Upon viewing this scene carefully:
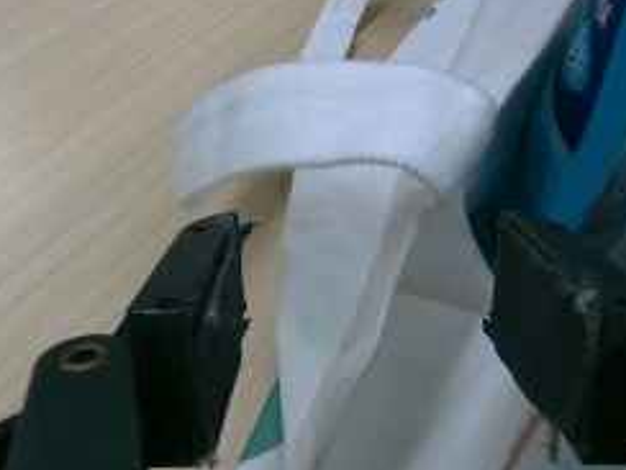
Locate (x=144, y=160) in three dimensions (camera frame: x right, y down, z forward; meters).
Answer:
(-0.074, -0.033, 0.244)

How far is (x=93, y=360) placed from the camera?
6.9 cm

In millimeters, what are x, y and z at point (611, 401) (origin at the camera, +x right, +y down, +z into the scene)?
(38, 21, 70)

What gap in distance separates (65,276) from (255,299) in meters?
0.074

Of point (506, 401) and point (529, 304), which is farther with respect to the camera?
point (506, 401)

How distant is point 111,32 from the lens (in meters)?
0.295

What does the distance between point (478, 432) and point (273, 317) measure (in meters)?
0.078

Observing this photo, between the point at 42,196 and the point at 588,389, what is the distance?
0.225 meters

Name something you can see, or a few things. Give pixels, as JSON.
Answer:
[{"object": "white strap", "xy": [334, 124]}]

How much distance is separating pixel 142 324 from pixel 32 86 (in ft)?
0.815

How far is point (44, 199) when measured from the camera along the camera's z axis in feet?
0.769

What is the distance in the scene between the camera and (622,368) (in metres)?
0.069

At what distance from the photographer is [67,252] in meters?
0.220

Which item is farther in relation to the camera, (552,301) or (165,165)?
(165,165)

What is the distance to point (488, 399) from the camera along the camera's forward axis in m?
0.178

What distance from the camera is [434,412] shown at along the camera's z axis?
17.8 centimetres

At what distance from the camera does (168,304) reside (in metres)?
0.074

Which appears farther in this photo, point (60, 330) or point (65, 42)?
point (65, 42)
